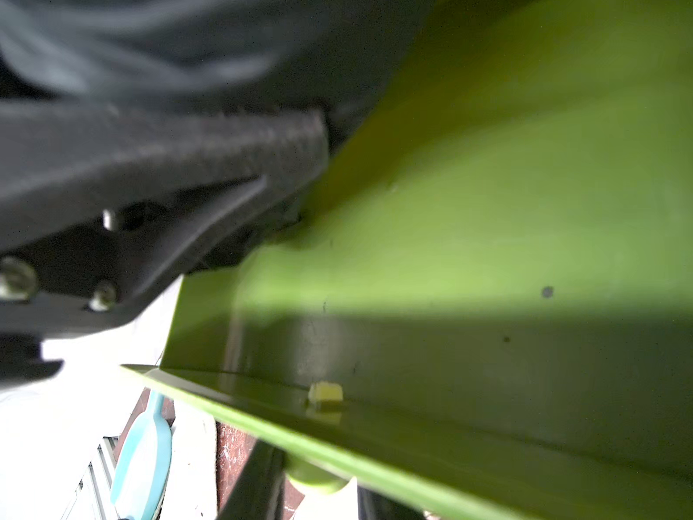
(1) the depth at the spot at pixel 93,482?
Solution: Depth: 0.481 meters.
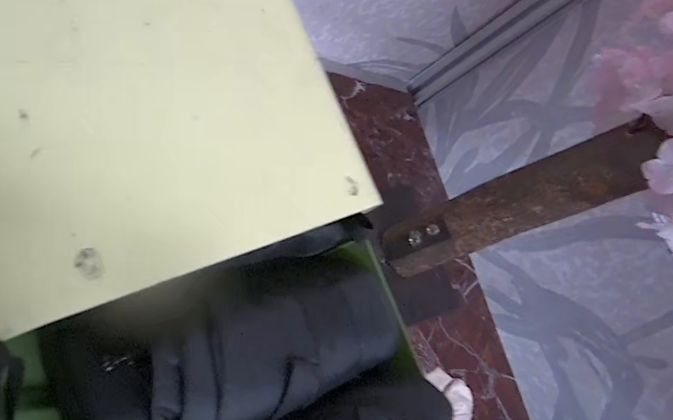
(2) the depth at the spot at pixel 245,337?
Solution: Depth: 0.219 meters.
